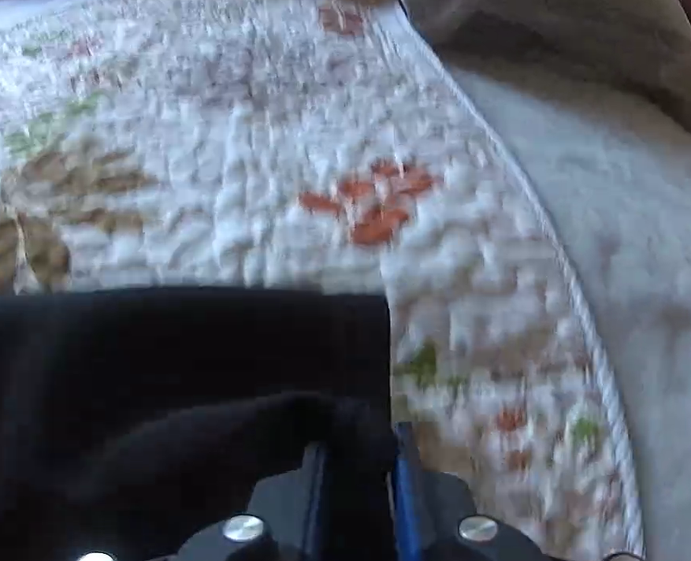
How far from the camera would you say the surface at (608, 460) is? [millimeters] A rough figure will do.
~166 mm
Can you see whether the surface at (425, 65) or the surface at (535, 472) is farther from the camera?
the surface at (425, 65)
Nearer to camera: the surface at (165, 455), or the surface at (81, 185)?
the surface at (165, 455)
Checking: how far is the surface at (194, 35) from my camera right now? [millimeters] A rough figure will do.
~410 mm
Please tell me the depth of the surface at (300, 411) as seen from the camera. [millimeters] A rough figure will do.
~141 mm
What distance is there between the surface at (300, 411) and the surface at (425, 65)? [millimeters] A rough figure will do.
~348 mm
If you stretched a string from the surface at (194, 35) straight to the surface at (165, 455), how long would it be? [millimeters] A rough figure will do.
~411 mm
